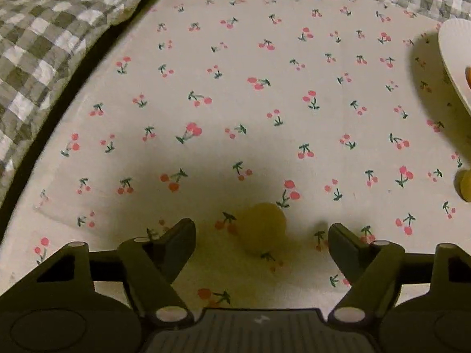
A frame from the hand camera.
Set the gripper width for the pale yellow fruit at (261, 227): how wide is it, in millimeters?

Around 27 millimeters across.

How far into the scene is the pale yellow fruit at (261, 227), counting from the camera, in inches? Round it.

6 inches or so.

